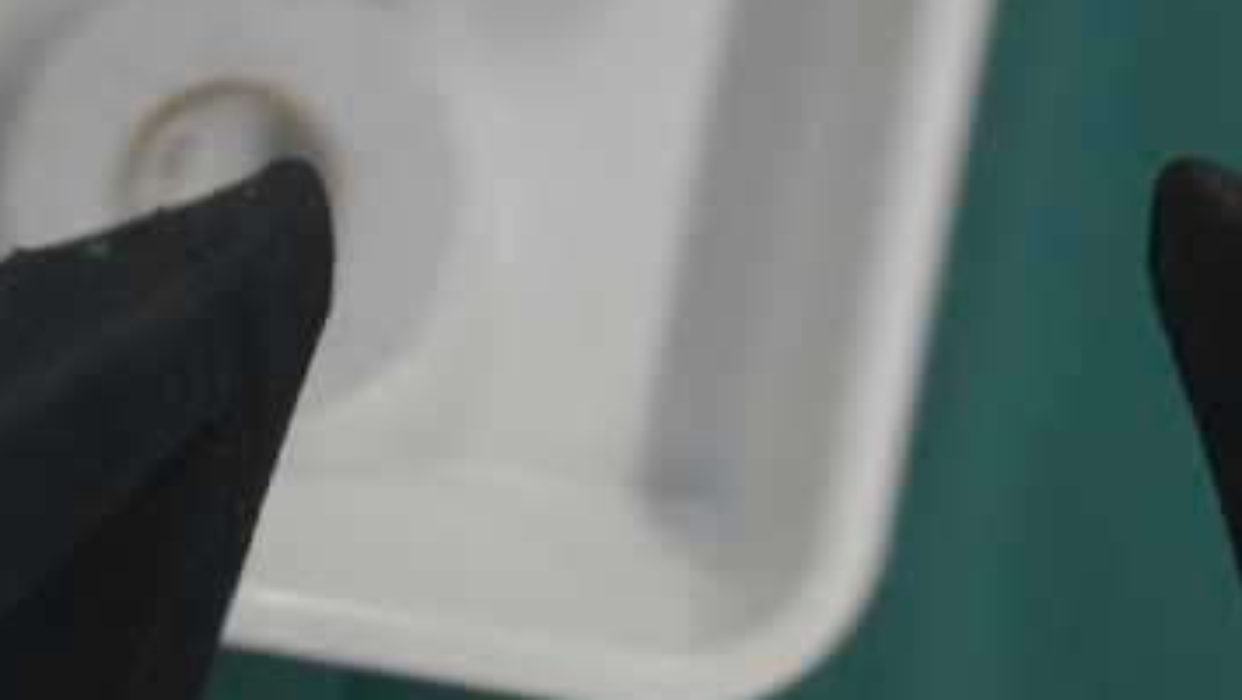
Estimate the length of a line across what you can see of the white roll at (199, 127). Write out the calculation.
True size ≈ 7.5 cm
Edges: (55, 52), (446, 255)
Apparent size = √((446 - 55)² + (255 - 52)²) = 441 px
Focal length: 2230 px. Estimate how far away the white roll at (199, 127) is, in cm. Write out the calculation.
Depth = focal length · true size / apparent size = 2230 · 7.5 / 441 = 37.9 cm
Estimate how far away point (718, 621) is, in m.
0.352
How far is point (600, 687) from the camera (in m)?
0.343
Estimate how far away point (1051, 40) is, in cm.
37.9
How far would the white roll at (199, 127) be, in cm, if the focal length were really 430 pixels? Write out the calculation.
Depth = focal length · true size / apparent size = 430 · 7.5 / 441 = 7.3 cm
